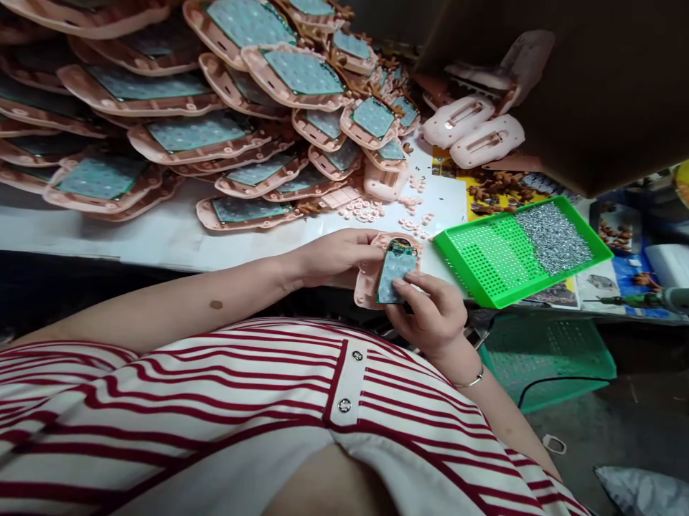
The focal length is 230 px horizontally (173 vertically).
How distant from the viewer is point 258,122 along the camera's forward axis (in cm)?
23.9

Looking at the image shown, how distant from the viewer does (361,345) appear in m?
0.215

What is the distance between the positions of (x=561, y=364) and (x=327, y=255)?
2.793 ft

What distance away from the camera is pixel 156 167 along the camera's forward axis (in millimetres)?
275

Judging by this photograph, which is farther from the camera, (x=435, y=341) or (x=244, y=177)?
(x=244, y=177)

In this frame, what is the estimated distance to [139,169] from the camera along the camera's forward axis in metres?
0.262

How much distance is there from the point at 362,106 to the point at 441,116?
16.6 centimetres

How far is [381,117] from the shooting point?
10.76 inches

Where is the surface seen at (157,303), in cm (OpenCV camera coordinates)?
(-15.6, 5.0, 20.7)

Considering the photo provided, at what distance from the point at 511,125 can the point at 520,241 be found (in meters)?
0.226

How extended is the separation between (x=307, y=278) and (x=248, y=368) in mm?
103

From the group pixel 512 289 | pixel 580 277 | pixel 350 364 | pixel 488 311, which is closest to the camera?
pixel 350 364

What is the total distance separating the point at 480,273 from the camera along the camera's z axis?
307 mm

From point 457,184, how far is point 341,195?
201 mm

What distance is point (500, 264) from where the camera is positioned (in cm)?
31.6

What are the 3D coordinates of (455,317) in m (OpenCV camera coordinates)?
(0.105, 0.075, 0.211)

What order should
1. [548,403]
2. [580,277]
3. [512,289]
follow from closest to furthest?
[512,289] < [580,277] < [548,403]

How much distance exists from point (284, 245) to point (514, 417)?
1.212ft

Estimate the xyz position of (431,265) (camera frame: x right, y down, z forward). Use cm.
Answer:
(12.4, 1.4, 32.0)

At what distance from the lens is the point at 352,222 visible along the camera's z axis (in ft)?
1.043

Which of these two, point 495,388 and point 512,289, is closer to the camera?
point 495,388

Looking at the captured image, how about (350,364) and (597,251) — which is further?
(597,251)

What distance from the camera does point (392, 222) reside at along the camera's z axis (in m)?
0.322
